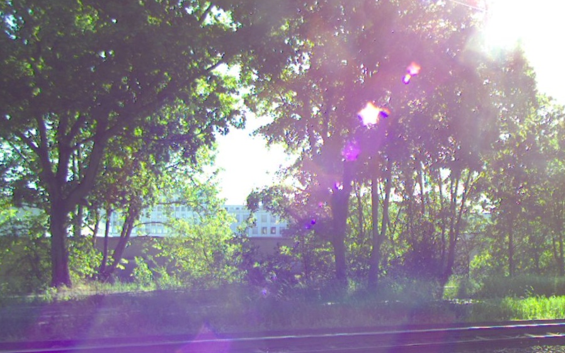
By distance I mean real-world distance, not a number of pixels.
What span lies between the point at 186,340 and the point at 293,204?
69.4ft

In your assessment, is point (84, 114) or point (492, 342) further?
point (84, 114)

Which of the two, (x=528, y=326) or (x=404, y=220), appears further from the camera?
(x=404, y=220)

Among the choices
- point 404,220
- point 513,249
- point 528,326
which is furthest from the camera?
point 513,249

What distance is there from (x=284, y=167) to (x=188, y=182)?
1067 cm

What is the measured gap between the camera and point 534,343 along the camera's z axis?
920 cm

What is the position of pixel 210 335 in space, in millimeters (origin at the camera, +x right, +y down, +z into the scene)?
(-1067, 2255, 8976)

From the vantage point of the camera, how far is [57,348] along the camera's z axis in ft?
26.1

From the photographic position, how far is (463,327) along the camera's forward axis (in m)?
11.6

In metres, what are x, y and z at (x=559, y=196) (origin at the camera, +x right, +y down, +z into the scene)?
(16.39, 1.12, 36.69)

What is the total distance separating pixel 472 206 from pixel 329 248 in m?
13.4

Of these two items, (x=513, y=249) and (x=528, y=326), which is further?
(x=513, y=249)

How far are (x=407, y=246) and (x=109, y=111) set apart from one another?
16.4 metres

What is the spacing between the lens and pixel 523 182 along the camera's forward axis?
34430 millimetres

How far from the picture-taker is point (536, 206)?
110 ft

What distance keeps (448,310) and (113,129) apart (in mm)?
14585

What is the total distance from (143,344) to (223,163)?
3304 centimetres

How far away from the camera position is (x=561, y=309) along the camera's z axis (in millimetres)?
14582

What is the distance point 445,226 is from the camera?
120ft

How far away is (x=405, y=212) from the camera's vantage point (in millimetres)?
37470

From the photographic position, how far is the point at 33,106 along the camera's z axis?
19.7 m

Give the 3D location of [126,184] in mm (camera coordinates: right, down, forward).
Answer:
(-6065, 320, 24236)

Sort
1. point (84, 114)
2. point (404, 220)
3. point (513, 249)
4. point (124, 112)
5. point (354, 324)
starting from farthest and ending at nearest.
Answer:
point (513, 249) → point (404, 220) → point (84, 114) → point (124, 112) → point (354, 324)
